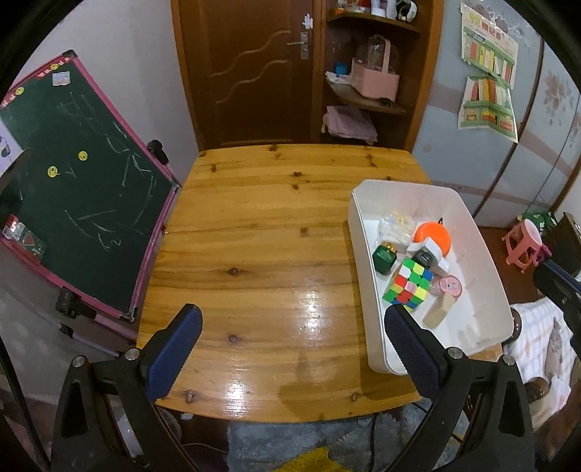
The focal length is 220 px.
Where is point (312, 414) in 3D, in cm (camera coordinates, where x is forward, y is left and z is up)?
(22.8, -2.9, -22.6)

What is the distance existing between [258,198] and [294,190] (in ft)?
0.261

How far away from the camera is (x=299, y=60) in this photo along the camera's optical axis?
39.77 inches

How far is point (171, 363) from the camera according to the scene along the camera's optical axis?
0.231 ft

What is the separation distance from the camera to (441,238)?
337 mm

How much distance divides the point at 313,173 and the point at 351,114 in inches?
35.52

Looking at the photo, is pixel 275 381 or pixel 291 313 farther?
pixel 291 313

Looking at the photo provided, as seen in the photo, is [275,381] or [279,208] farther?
[279,208]

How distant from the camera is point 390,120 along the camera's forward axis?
915 millimetres

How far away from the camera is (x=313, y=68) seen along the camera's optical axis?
104.2cm

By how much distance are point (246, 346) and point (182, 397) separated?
0.129 metres

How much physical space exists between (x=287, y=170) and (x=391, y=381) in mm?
485

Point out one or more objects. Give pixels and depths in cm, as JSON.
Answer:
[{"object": "glossy wooden bench", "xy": [261, 261], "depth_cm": 37.2}]

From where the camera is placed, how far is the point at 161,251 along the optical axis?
384 millimetres

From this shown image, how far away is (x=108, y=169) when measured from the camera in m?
0.425

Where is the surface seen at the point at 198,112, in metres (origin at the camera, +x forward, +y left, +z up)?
(1.262, 0.641, 0.904)

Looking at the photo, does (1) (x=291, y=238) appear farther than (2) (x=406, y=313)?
Yes

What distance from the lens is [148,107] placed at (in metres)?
0.786
